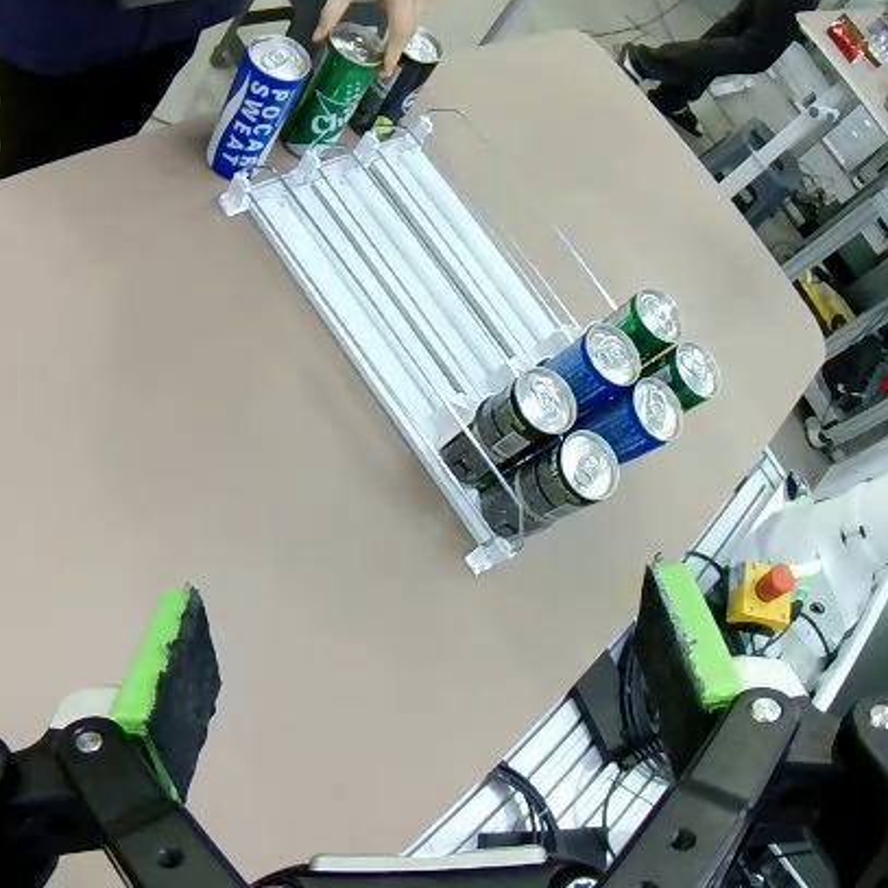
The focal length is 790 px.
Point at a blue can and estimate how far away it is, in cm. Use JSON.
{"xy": [276, 64], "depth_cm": 57.9}
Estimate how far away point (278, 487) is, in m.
0.575
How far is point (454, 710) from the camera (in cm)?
55.4
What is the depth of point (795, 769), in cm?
8.8
